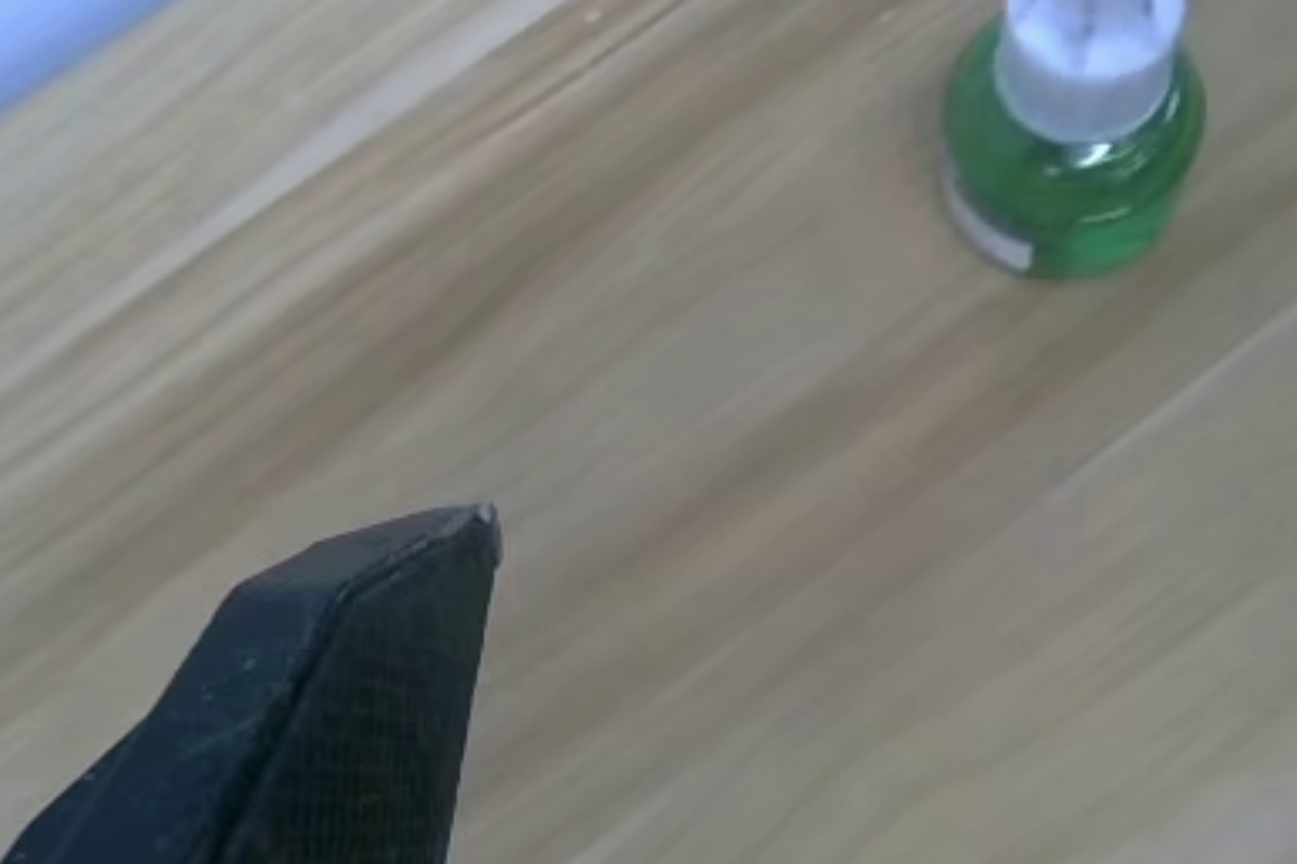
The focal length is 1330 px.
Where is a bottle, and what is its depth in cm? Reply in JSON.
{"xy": [1073, 102], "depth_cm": 20.1}
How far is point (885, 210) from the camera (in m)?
0.261
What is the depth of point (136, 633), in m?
0.245
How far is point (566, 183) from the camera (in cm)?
26.9
